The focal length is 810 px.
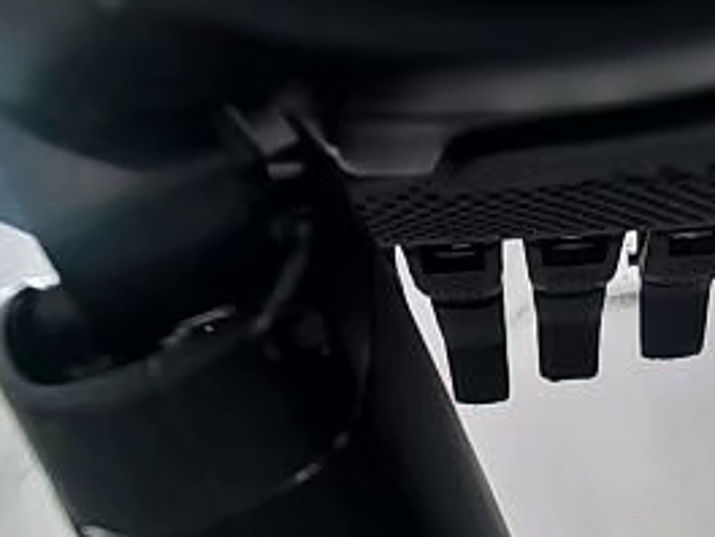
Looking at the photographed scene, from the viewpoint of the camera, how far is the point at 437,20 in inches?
2.01

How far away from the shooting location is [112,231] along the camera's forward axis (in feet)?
0.197

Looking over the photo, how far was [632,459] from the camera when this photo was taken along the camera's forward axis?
0.620m

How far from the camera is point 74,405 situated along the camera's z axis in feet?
0.192

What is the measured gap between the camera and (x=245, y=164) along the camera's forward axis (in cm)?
5.8

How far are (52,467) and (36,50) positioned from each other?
28 millimetres

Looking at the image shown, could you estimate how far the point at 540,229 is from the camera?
0.281 ft

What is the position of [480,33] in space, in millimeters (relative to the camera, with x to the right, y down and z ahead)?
(7, -13, 52)

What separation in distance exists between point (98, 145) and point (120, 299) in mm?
10

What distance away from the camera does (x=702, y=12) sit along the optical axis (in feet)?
0.165

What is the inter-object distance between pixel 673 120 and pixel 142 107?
0.112ft

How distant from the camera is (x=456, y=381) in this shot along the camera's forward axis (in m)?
0.174

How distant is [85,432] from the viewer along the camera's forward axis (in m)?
0.059

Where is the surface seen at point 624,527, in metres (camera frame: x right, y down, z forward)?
(0.210, 0.202, 0.601)

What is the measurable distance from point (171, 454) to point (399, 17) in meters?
0.032

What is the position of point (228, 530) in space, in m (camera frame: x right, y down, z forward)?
(-0.010, 0.019, 0.059)
